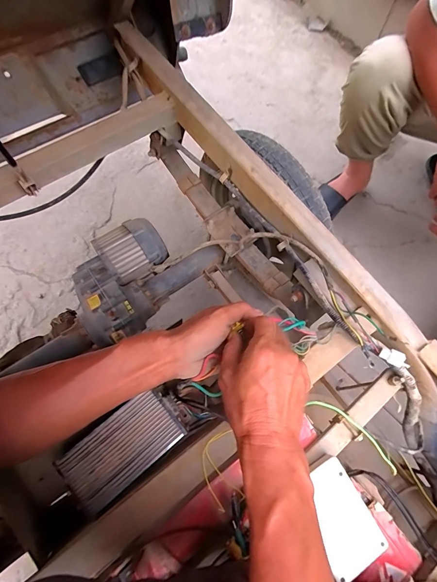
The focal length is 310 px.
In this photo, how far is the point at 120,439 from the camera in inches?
15.77

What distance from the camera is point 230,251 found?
673 millimetres

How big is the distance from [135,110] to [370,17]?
1203 millimetres

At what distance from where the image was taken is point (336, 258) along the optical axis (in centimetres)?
48.5

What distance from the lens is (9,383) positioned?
341 millimetres

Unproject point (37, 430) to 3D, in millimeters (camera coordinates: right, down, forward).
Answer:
(-194, 150, 333)

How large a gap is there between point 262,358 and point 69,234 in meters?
0.952

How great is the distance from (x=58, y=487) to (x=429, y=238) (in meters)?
1.156

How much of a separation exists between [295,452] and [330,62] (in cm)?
160.0

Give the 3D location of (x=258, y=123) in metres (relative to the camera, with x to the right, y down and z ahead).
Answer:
(0.154, -0.652, 1.205)

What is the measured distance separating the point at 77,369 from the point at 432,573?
498mm

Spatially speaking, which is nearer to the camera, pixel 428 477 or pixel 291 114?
pixel 428 477

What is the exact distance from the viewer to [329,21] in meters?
1.353

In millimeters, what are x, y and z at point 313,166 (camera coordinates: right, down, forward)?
(351, -458, 1140)

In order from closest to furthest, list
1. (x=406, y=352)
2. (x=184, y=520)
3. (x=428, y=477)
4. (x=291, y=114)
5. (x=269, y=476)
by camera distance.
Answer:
(x=269, y=476), (x=184, y=520), (x=406, y=352), (x=428, y=477), (x=291, y=114)

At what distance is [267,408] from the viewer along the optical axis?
286mm

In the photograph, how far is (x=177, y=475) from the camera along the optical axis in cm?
38.0

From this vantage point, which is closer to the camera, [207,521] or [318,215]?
[207,521]

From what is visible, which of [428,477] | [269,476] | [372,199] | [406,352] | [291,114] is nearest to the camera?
[269,476]

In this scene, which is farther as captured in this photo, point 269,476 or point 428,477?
point 428,477

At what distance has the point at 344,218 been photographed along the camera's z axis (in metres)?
1.052

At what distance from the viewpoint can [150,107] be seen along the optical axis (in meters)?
0.597

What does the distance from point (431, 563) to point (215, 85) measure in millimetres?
1478
